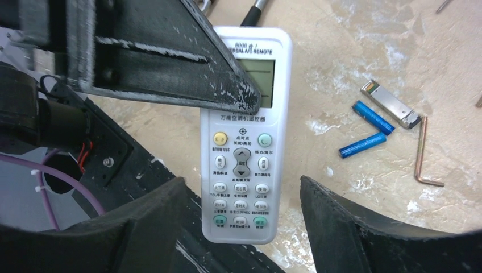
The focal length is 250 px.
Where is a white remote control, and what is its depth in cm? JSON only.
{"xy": [241, 137], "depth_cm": 13.9}
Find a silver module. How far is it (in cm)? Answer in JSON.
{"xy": [402, 113], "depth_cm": 22.4}
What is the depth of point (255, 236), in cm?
15.6
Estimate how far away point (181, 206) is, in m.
0.137
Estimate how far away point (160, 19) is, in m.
0.112
